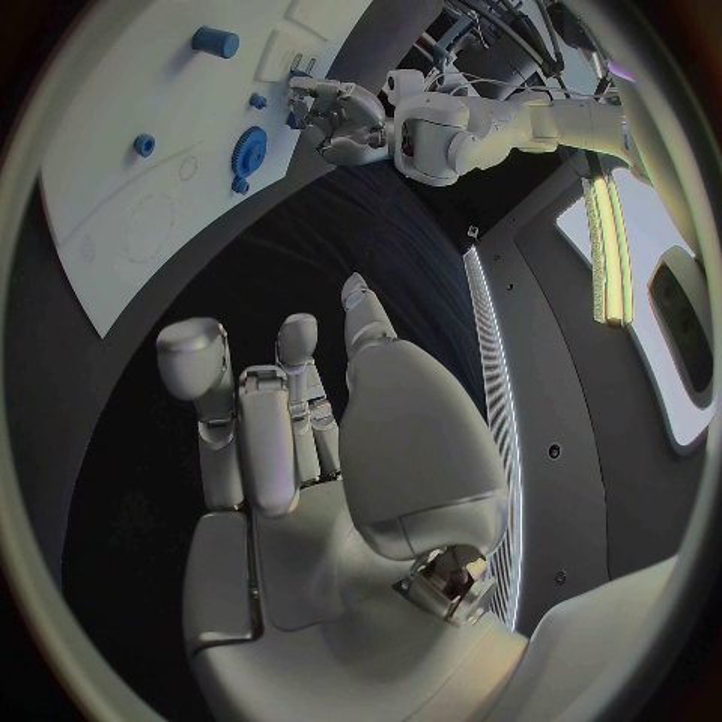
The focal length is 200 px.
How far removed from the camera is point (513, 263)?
5.676ft

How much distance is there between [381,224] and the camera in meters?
1.474

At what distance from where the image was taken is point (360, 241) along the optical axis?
1.244 m

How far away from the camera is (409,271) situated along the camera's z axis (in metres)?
1.474

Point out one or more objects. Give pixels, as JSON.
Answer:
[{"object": "board", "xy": [113, 211]}]

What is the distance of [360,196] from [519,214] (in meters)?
2.128

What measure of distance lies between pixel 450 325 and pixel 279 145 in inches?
63.11

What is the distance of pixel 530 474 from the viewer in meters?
0.980

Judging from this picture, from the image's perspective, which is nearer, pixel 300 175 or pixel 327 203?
pixel 300 175

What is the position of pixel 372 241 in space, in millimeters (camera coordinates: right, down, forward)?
(114, -672, 1324)

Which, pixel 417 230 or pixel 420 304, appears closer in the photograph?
pixel 420 304

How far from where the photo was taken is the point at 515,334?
1.486 metres

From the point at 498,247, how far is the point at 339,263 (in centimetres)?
221.6

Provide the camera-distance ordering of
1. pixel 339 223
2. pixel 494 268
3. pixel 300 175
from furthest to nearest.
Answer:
pixel 494 268 → pixel 339 223 → pixel 300 175

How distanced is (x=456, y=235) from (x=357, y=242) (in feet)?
6.814

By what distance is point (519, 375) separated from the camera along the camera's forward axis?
1.325m

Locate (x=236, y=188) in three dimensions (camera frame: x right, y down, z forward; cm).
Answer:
(-17.2, -20.0, 22.3)

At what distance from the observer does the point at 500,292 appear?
1.797 meters
